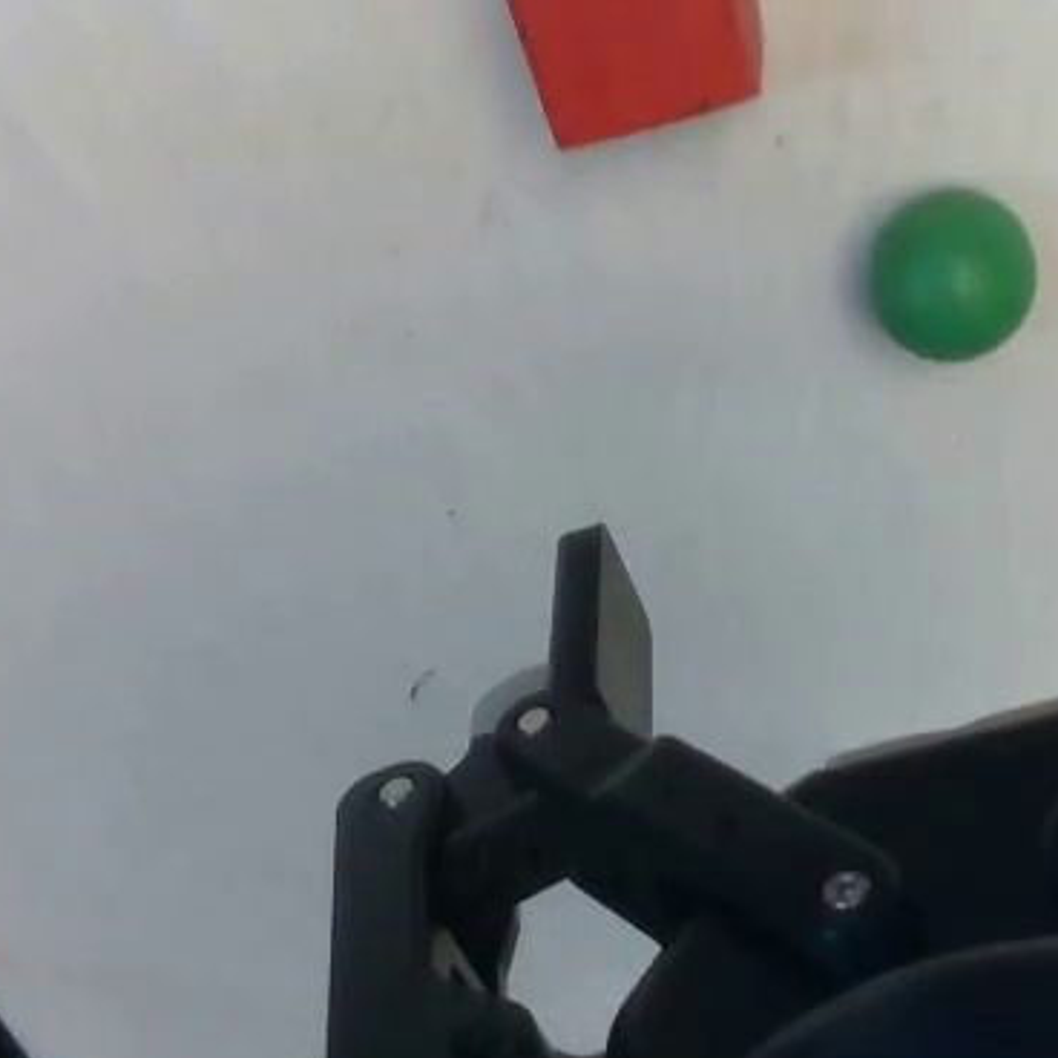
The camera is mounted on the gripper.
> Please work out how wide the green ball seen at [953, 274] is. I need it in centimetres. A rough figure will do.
Around 4 cm across.
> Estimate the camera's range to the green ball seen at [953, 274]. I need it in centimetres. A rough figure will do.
Approximately 44 cm.
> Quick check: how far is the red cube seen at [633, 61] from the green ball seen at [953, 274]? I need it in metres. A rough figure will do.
It's about 0.10 m.
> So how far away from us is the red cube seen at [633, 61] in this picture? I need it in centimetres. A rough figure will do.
Its depth is about 40 cm.
